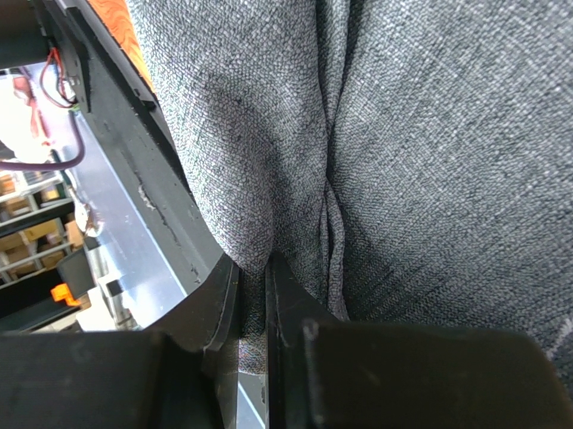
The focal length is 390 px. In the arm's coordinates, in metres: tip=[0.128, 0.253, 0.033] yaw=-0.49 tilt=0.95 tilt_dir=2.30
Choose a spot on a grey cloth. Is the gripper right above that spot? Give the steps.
Grey cloth: pixel (404, 130)
Spot straight below the gripper: (300, 232)
Error right in the image ≈ 0.038 m
Error up in the image ≈ 0.058 m
Image right, in the arm's axes = (cos(yaw), sin(yaw)) = (cos(-0.49), sin(-0.49)) = (0.882, -0.471)
Image up, in the arm's axes = (-sin(yaw), cos(yaw)) = (0.471, 0.882)
Move = error right × image right + error up × image up = 0.038 × (0.882, -0.471) + 0.058 × (0.471, 0.882) = (0.061, 0.033) m
Goal = tip + move = (0.128, 0.253) + (0.061, 0.033) = (0.189, 0.286) m
Distance to move = √(0.061² + 0.033²) = 0.069 m
Lined up (within 0.02 m)? 0.069 ≥ 0.02, so no
